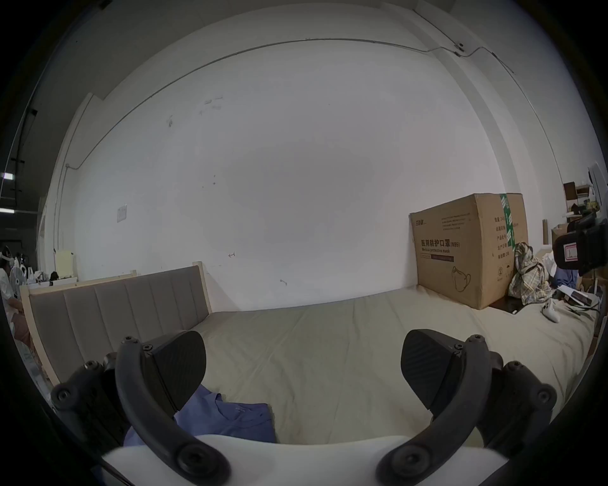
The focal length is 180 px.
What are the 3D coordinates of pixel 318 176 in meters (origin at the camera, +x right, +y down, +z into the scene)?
(0.071, -0.336, 0.854)

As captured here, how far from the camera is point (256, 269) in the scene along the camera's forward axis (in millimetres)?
921

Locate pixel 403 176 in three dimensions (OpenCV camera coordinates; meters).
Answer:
(0.514, -0.350, 0.799)

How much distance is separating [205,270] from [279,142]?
84.0cm

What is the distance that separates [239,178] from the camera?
2.935 feet

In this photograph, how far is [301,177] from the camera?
864 millimetres

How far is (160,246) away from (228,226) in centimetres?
58.9

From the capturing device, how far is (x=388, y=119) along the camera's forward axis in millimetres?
784

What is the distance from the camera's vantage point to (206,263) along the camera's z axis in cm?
94.9

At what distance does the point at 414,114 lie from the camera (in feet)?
2.49

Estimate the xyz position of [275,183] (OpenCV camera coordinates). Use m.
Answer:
(-0.149, -0.306, 0.880)

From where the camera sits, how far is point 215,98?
0.87m

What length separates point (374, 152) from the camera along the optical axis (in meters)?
0.81

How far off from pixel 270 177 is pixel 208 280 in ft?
2.25

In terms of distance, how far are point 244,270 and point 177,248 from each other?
50.3 centimetres

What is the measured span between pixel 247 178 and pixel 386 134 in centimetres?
78.7

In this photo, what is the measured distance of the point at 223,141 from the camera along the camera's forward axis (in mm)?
887

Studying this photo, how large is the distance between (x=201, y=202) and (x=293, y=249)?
608 mm
